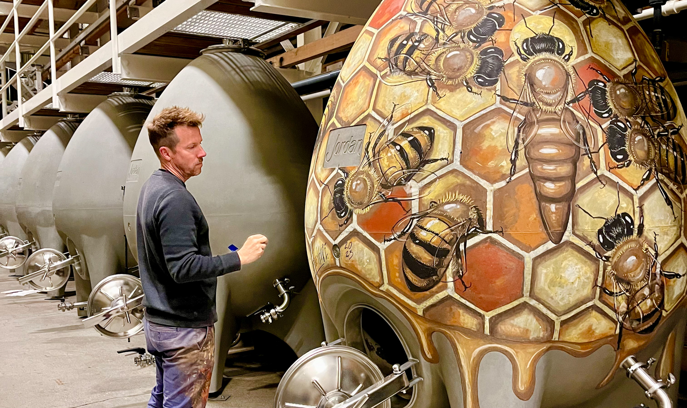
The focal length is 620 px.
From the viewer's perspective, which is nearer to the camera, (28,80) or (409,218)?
(409,218)

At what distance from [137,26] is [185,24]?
671 millimetres

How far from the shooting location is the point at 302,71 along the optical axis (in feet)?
18.3

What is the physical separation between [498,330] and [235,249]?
1.13 meters

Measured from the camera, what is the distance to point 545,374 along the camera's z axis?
2.17 metres

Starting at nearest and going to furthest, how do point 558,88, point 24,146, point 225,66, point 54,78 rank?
point 558,88 < point 225,66 < point 54,78 < point 24,146

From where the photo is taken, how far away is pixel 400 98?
7.72 feet

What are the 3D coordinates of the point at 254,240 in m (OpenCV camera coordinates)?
(-0.36, 0.15, 2.50)

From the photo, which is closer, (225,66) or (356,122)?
(356,122)

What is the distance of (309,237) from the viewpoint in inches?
108

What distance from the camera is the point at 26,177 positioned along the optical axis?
324 inches

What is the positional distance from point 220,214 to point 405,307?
5.76 feet

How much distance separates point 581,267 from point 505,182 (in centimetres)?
38

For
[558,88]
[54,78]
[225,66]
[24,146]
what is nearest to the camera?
[558,88]

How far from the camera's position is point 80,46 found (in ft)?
26.5

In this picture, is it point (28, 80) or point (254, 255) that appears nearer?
point (254, 255)

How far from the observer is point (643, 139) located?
2.24 m

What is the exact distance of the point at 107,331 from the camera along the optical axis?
4.63m

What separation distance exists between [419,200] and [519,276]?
432 millimetres

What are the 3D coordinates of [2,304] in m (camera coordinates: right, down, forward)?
(-4.21, 1.25, 7.69)

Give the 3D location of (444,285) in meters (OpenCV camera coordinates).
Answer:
(0.35, 0.28, 2.18)

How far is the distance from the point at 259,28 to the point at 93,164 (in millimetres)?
2623

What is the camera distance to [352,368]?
2.44 m
